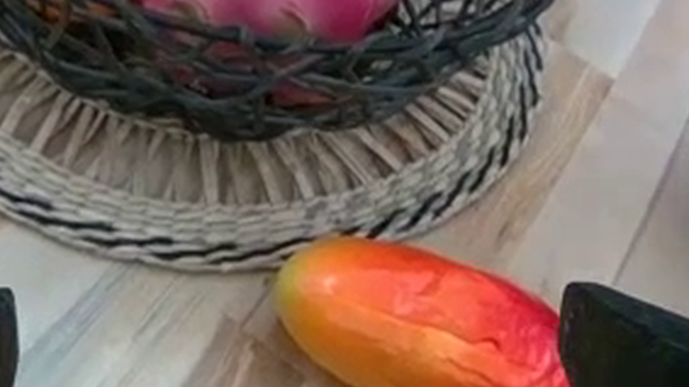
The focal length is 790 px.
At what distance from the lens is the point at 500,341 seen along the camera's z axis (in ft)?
0.919

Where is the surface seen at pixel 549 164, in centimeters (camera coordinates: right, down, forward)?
(10.0, -1.5, 41.6)

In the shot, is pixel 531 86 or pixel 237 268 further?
pixel 531 86

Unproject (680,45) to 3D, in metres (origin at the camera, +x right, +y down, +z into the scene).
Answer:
(0.197, -0.089, 0.505)

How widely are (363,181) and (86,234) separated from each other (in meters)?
0.128

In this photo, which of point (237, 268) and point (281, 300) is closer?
point (281, 300)

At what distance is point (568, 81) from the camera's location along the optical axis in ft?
1.495

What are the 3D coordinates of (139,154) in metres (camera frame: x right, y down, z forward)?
(-0.089, -0.017, 0.335)

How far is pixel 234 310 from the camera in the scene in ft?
1.033

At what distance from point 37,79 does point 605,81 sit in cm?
30.7

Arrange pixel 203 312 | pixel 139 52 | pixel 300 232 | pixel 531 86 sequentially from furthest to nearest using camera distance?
pixel 531 86, pixel 300 232, pixel 203 312, pixel 139 52

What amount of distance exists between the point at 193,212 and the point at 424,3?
0.181 m

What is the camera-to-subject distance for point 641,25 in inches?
19.85

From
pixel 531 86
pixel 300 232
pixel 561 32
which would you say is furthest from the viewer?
pixel 561 32

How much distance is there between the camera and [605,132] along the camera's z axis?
442mm

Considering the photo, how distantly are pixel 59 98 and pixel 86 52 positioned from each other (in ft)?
0.229

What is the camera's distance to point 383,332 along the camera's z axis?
279mm

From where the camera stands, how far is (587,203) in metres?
0.409

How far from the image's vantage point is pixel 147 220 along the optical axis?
31.8 centimetres

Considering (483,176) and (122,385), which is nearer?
(122,385)

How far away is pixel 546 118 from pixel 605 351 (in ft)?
1.133

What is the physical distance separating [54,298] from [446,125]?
208 mm

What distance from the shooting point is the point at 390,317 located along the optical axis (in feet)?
0.915
